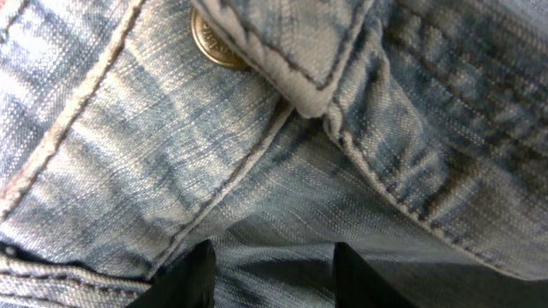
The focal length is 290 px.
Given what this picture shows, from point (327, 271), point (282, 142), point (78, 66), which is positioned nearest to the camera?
point (78, 66)

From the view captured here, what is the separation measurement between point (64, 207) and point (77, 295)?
0.113 feet

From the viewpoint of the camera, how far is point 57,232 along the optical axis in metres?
0.086

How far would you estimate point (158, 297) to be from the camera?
60 millimetres

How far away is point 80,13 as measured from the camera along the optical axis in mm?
67

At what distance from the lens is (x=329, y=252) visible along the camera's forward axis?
11.0cm

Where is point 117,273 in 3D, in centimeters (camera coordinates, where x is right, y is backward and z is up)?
(-5.3, -9.7, -4.1)

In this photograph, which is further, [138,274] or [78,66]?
[138,274]

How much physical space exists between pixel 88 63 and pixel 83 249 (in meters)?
0.058

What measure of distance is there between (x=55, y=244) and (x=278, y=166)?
0.073 m

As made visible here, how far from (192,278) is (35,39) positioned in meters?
0.068

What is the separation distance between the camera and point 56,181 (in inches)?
3.15

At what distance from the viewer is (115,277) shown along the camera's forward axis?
9.7 cm

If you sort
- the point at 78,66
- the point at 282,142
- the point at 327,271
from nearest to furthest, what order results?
1. the point at 78,66
2. the point at 282,142
3. the point at 327,271

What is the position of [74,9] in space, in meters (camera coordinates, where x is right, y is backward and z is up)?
(-0.047, -0.067, 0.034)

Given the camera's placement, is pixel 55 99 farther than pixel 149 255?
No

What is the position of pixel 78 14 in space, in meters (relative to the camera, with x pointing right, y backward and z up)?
(-0.046, -0.067, 0.033)

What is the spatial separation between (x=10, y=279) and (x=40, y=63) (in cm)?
6.9

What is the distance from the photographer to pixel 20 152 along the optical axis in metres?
0.075

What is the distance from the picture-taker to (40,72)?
69mm

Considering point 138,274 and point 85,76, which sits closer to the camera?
point 85,76

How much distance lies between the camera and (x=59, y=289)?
94 millimetres
